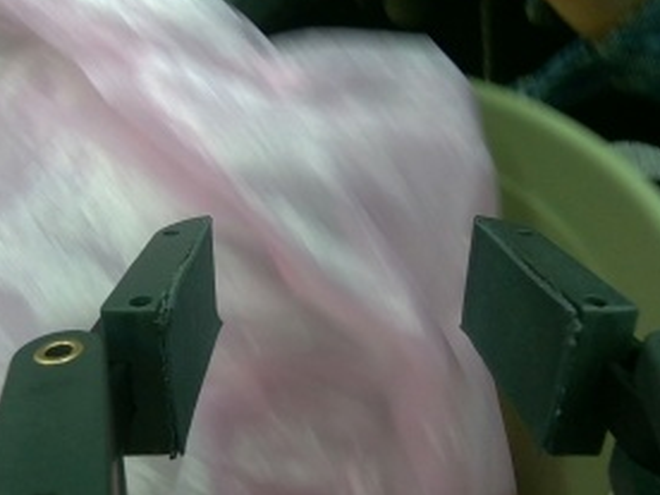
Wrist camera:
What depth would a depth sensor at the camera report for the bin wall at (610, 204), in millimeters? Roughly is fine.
168 mm
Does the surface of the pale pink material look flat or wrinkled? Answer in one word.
Wrinkled
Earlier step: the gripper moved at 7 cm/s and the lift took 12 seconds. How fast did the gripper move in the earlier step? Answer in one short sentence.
The gripper moved at 7 cm/s.
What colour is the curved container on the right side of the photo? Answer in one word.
Green
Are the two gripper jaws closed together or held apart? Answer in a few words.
Held apart
